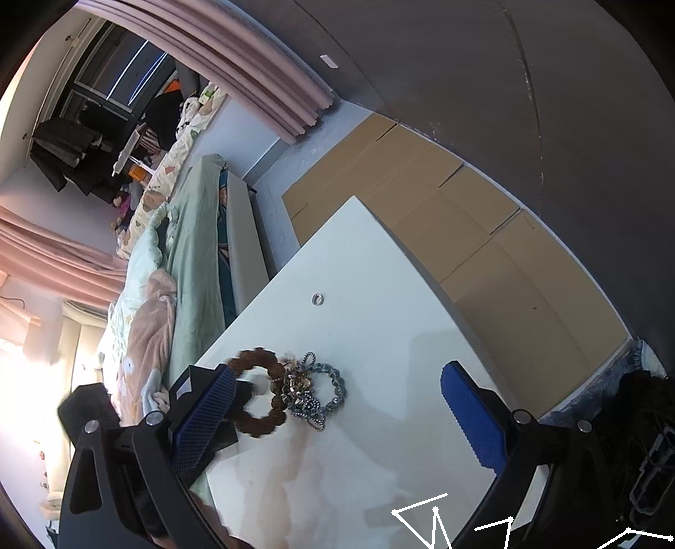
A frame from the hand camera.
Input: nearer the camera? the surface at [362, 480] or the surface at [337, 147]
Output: the surface at [362, 480]
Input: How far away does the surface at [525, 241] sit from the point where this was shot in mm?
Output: 538 mm
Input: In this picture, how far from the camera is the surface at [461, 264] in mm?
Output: 640 mm
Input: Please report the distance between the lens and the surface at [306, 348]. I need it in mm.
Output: 276 mm
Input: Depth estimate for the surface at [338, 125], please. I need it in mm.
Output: 1284 mm
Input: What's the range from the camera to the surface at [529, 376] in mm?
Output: 443 mm
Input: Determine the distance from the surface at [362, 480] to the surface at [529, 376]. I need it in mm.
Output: 486 mm
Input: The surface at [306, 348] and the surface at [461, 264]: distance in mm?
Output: 533 mm
